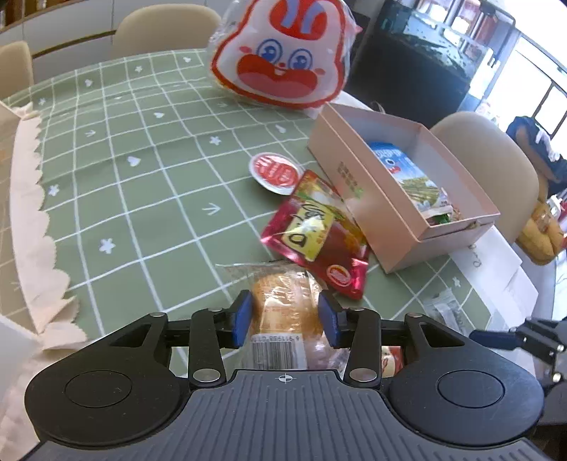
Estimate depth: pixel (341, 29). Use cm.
Approximately 30.1 centimeters.
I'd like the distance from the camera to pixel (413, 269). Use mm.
Roughly 251 millimeters from the viewpoint.
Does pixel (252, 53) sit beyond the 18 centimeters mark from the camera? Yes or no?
Yes.
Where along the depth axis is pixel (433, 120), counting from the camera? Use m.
1.628 meters.
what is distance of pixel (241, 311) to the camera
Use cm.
11.2 centimeters, roughly.
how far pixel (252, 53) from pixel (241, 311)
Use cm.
Straight line: 34.4 centimeters.
